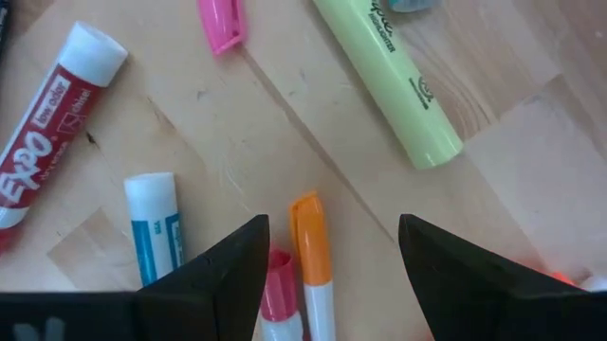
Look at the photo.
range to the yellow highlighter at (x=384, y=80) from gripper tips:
5cm.
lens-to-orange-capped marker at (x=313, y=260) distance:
12cm.
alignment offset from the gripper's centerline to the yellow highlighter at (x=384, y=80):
2cm right, 5cm up.
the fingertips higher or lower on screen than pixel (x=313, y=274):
Higher.
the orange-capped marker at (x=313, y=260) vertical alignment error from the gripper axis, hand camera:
2cm down.
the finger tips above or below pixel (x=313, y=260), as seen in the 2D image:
Above.
